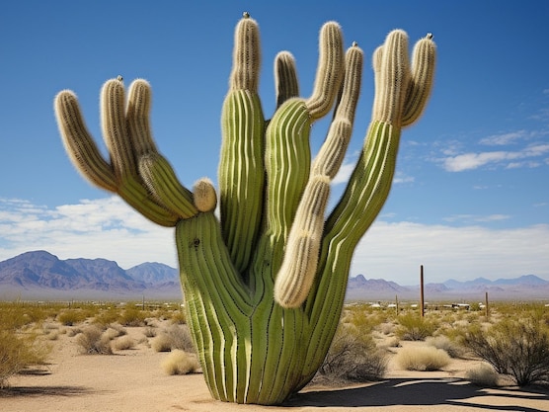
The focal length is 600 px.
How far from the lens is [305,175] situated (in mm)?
9231

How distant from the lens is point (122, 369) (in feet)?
48.5

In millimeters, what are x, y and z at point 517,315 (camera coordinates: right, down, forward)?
(12872, 5798, 31848)

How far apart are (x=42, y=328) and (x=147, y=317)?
9.81 meters

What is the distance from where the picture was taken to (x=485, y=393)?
400 inches

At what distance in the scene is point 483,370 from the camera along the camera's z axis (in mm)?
11306

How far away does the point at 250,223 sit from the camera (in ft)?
31.0

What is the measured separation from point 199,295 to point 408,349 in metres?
7.65

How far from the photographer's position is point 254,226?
31.2 feet

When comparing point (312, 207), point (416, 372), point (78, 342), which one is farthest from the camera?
point (78, 342)

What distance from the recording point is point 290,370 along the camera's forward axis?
863cm

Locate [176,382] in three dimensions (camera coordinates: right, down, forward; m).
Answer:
(-1.95, 3.51, 11.81)

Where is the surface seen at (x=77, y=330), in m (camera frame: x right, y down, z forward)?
(-8.20, 5.18, 24.66)

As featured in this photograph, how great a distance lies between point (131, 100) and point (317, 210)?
334cm

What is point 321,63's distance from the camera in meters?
9.96

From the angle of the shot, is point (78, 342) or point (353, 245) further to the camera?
point (78, 342)

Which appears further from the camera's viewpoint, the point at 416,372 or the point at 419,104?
the point at 416,372

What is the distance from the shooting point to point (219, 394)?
348 inches

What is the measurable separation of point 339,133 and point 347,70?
1.40m

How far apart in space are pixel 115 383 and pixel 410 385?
234 inches

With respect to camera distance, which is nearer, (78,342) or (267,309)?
(267,309)

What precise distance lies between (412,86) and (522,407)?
5.16 metres

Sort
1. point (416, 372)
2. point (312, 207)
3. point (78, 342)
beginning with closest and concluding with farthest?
point (312, 207), point (416, 372), point (78, 342)
